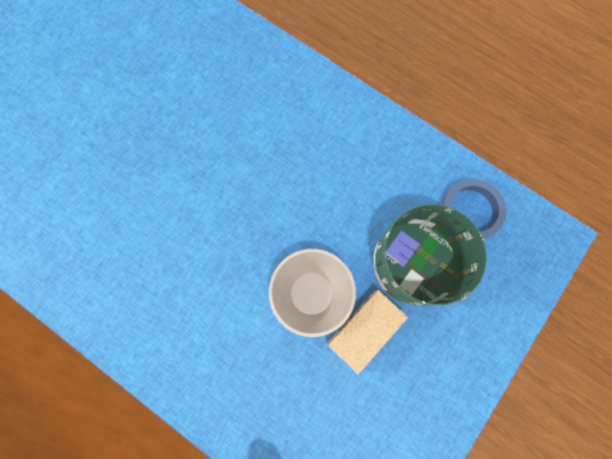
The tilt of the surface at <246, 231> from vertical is 90 deg.
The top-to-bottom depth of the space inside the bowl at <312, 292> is 5.5 centimetres.
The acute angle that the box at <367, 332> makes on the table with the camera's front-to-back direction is 42 deg.
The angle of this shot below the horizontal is 79 deg.
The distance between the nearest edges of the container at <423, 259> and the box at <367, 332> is 1.0 centimetres.
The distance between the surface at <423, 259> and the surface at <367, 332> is 15.4 centimetres.
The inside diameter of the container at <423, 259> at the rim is 13.6 centimetres.
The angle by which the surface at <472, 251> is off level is 89 deg.
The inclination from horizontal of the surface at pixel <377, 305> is 1 deg.
